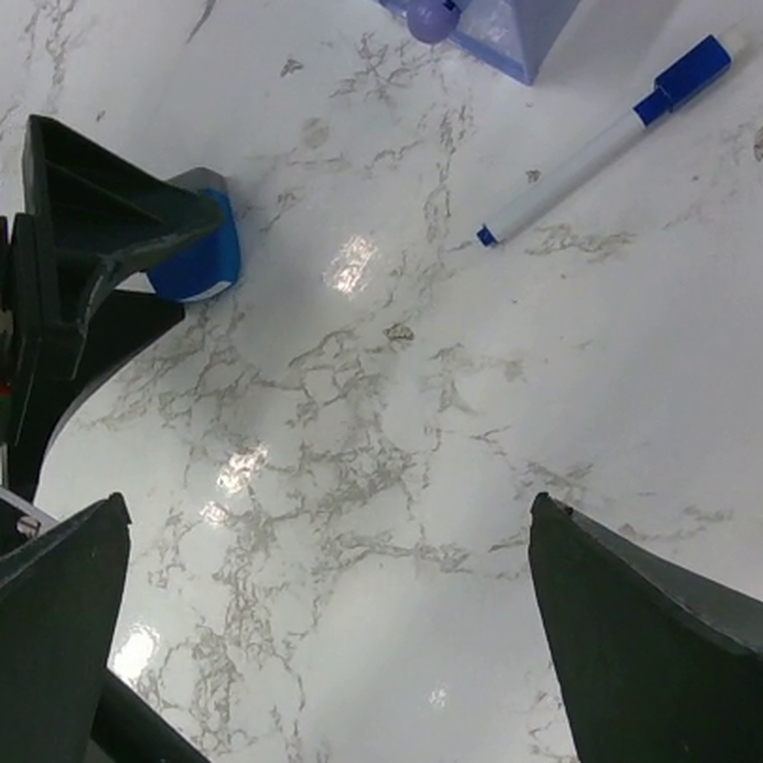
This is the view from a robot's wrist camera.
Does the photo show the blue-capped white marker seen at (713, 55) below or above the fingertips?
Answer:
above
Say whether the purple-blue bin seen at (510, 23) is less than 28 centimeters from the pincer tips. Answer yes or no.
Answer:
yes
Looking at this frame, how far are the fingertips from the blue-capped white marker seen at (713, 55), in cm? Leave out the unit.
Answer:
22.5
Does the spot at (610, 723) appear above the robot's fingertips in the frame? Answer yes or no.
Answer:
no
